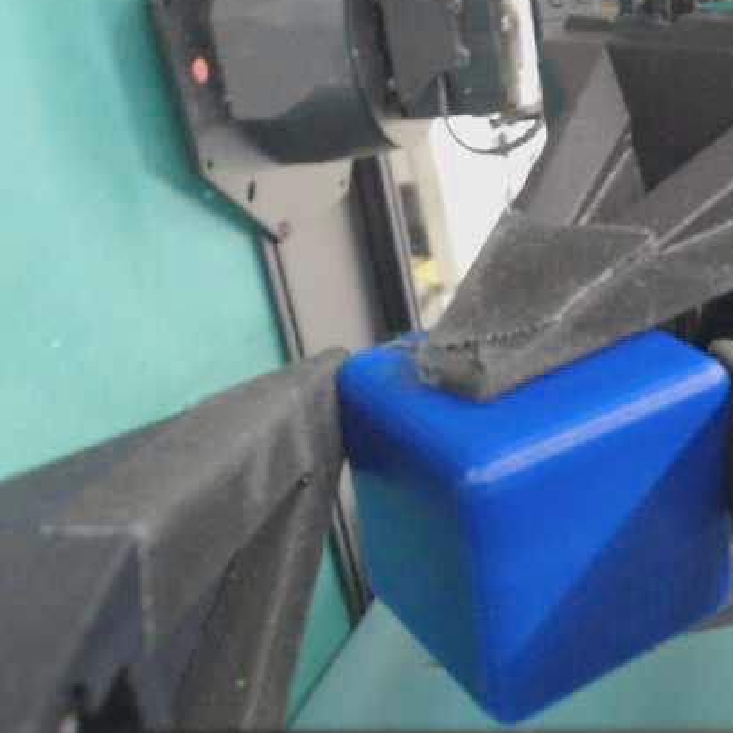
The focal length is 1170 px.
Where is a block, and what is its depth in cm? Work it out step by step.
Position in the image: (547, 516)
Edges: (534, 382), (550, 705)
Span in pixels = √((550 - 534)² + (705 - 382)²) = 323 px
Physical span ≈ 4.2 cm
Depth = focal length · physical span / span in pixels = 1170 · 4.2 / 323 = 15.2 cm
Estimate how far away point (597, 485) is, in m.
0.143
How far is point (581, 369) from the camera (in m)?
0.152
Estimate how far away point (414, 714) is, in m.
0.658
